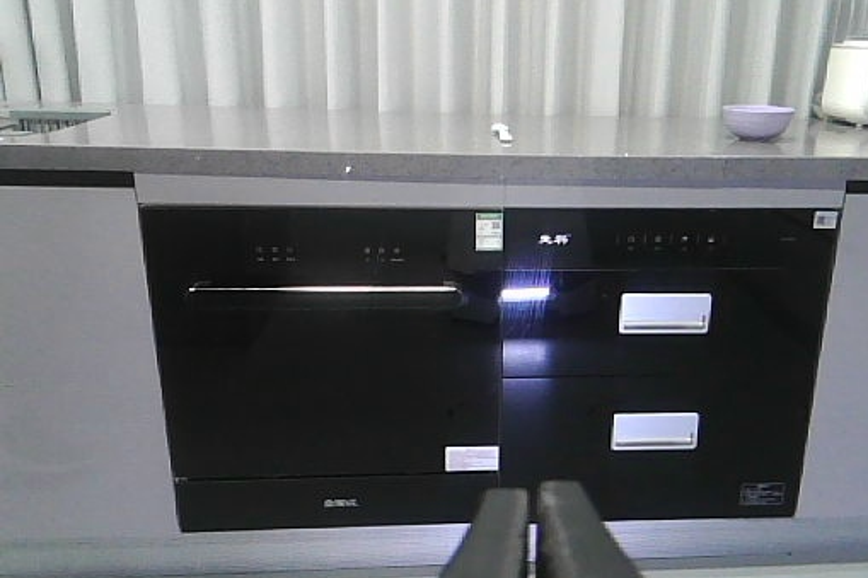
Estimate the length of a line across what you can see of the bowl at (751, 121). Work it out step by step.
Actual size ≈ 11.2 cm
Endpoints: (725, 121), (788, 121)
Apparent size = 788 - 725 = 63 px
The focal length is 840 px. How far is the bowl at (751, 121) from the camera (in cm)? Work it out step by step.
Depth = focal length · actual size / apparent size = 840 · 11.2 / 63 = 149.3 cm
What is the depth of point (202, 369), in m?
1.450
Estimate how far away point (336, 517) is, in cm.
158.5
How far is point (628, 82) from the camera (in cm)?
197.3
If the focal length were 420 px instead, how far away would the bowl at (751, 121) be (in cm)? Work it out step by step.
Depth = focal length · actual size / apparent size = 420 · 11.2 / 63 = 74.7 cm
